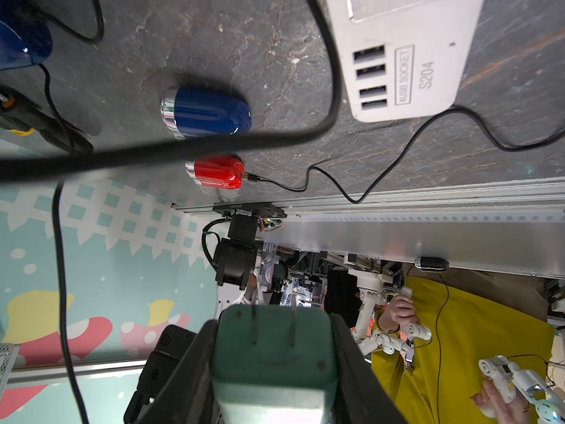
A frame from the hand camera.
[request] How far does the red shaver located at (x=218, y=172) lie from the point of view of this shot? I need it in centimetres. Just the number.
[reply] 28.8
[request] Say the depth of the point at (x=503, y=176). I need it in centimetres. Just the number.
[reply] 23.7
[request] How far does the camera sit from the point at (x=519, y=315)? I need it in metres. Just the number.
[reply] 0.794
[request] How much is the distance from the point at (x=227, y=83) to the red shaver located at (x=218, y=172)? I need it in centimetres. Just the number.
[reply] 12.3
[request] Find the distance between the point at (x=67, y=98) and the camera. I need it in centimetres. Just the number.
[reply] 24.1
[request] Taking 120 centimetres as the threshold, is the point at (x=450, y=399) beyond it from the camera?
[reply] no
